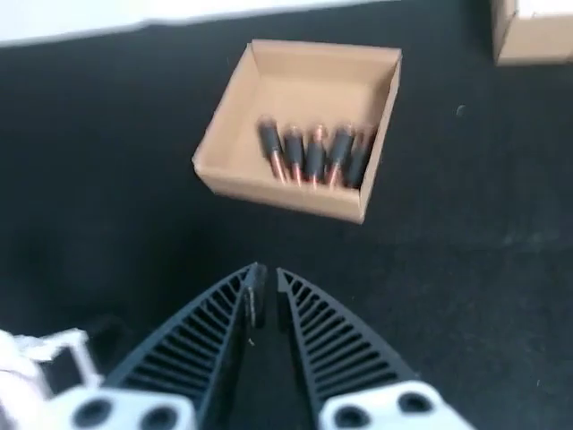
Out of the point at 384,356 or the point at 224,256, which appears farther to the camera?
the point at 224,256

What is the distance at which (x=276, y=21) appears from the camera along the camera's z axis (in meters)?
0.50

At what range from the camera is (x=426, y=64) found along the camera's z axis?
1.358 ft

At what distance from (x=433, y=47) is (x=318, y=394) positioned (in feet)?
1.39

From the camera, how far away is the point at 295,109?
1.379ft

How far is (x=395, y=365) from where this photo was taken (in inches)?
3.45

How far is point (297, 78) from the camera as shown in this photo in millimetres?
432

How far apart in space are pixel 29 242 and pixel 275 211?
0.28 metres

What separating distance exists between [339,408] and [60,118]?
0.55 metres

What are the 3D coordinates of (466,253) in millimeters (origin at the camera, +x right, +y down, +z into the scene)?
(146, 35, 323)

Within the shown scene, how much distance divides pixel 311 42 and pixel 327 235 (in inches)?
9.42

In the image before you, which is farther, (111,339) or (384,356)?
(111,339)

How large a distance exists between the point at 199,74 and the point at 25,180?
0.24m

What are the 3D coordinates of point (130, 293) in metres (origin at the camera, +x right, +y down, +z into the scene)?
(-0.142, 0.079, 0.382)

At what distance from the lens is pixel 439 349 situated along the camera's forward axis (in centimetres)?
29.8

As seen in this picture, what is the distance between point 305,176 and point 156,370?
0.30 meters

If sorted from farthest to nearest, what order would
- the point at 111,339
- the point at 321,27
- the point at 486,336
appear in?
the point at 321,27 > the point at 111,339 > the point at 486,336

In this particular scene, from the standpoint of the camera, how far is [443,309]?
0.31m

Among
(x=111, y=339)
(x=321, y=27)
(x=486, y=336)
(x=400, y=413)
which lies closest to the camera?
(x=400, y=413)

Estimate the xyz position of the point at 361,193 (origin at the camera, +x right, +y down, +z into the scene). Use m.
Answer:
(0.064, -0.013, 0.330)

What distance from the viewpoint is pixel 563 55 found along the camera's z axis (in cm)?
37.4

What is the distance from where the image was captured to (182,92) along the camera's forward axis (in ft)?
1.59

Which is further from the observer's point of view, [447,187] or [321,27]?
[321,27]
